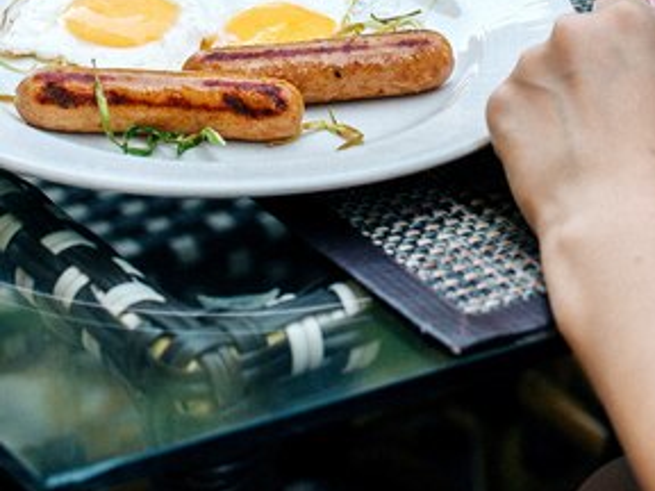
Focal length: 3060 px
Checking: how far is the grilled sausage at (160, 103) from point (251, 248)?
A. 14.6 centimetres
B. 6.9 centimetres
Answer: B.
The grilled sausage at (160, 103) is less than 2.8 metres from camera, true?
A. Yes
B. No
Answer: A.
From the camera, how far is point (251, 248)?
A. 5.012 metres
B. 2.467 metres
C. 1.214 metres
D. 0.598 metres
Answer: C.
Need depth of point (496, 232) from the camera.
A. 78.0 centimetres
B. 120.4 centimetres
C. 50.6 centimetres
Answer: B.
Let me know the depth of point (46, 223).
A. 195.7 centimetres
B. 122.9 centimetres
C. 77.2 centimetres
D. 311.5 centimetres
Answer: B.
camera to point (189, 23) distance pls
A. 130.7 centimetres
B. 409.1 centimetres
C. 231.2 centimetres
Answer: A.
